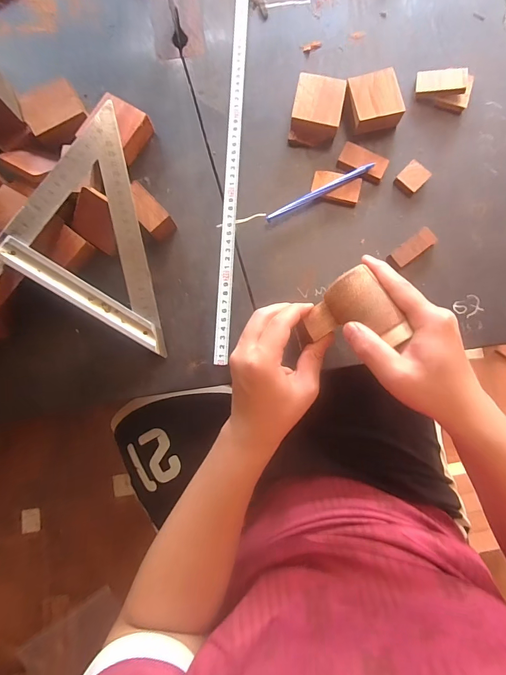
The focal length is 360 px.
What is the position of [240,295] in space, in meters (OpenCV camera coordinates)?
(-0.013, -0.049, 0.404)

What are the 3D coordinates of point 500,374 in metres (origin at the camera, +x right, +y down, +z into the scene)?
(0.837, 0.122, 1.195)

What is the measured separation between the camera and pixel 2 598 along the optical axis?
4.146 feet

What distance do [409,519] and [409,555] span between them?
0.209ft

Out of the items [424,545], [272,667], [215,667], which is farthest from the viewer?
[424,545]

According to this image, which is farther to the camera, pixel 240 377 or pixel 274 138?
pixel 274 138

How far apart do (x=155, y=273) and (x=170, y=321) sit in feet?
0.189

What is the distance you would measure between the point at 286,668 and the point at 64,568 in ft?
4.024

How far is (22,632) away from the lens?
124.7 centimetres

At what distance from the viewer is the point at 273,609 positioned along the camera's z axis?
361 mm

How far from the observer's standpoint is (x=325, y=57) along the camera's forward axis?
0.424 m

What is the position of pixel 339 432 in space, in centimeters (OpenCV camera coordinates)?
(12.1, 13.0, 50.4)

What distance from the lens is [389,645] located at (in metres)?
0.284

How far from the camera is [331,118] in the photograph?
387 millimetres

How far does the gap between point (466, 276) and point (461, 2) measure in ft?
1.165

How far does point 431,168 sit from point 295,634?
1.623 feet

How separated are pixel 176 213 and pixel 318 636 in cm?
43.2

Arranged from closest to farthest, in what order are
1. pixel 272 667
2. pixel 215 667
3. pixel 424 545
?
pixel 272 667 < pixel 215 667 < pixel 424 545

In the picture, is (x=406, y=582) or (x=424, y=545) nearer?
(x=406, y=582)

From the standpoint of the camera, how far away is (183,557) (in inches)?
13.69

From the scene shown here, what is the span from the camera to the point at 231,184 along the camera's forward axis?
1.353 feet

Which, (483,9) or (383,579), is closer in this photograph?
(383,579)

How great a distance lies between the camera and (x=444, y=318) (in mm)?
280
